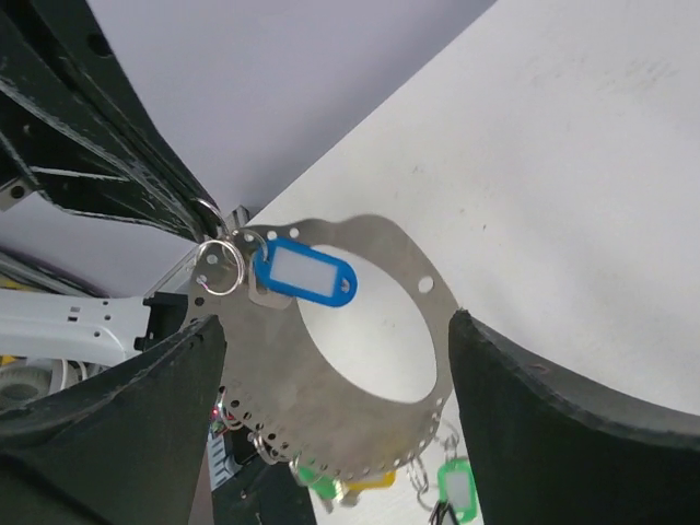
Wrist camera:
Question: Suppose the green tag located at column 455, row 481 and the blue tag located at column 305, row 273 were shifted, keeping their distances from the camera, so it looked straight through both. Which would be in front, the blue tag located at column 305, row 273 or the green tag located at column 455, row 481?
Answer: the blue tag

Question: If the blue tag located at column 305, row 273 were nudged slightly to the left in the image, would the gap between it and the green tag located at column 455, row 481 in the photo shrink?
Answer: no

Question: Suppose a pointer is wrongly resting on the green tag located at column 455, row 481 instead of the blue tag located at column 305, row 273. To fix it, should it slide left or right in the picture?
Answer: left

